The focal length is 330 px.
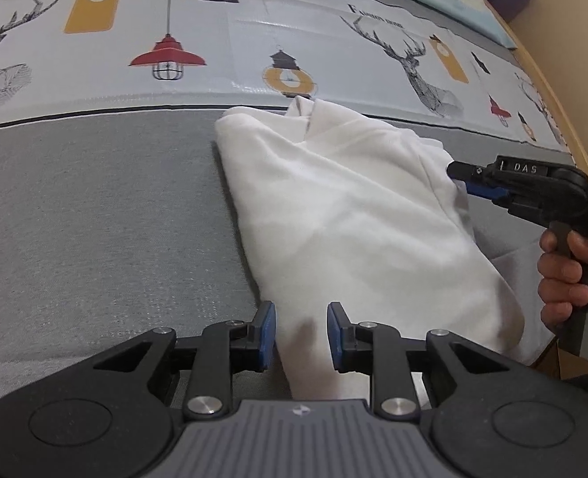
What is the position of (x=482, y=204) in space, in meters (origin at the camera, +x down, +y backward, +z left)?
(-0.045, -0.393, -0.251)

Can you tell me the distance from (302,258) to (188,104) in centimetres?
18.0

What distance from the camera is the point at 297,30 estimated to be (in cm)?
37.4

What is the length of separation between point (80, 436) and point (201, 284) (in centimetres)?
18.4

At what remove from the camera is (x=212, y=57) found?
303 millimetres

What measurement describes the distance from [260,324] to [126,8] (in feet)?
1.281

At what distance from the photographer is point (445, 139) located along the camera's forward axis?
1.348 feet

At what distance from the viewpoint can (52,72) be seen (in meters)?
0.226

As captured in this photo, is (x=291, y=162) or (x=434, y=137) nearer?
(x=291, y=162)

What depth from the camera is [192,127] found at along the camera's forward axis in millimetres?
267

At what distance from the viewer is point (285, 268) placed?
8.14 inches

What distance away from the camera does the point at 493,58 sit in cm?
68.0

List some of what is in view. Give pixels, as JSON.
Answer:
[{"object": "white garment", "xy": [357, 216]}, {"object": "printed band", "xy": [225, 44]}]

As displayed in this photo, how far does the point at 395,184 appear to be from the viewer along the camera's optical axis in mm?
260

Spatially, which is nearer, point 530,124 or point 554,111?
point 530,124

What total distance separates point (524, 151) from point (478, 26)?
0.490 m

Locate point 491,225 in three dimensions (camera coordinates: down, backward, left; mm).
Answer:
(-16, -386, -262)

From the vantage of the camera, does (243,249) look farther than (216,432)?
Yes
